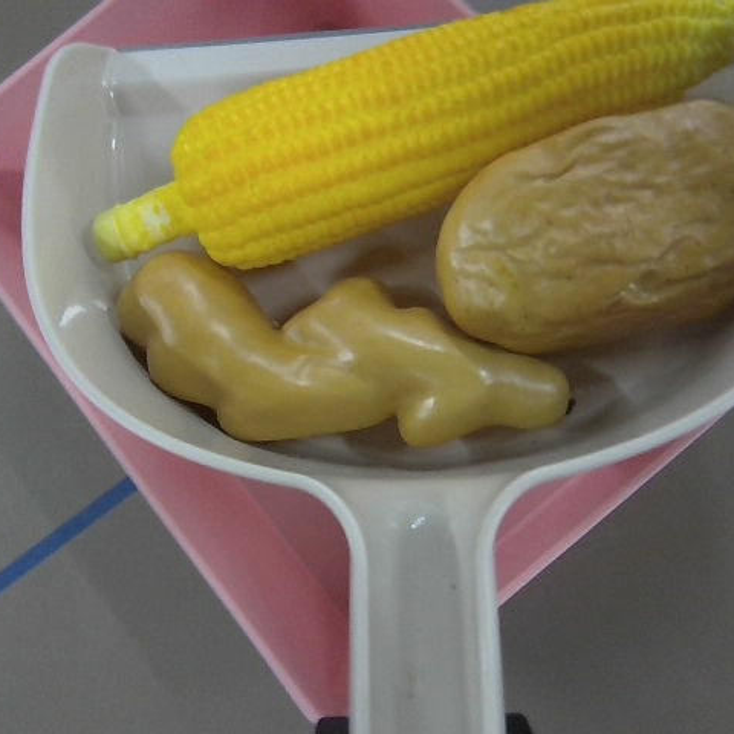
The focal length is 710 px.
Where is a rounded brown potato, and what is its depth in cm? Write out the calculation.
Location: (626, 225)
Opposite edges: (593, 122), (644, 331)
Apparent size = sqrt((644 - 593)^2 + (331 - 122)^2) = 215 px
Physical size ≈ 4.9 cm
Distance from the camera = focal length * physical size / apparent size = 710 * 4.9 / 215 = 16.2 cm
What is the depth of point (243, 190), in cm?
17.0
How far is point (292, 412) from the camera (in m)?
0.170
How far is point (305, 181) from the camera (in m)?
0.168
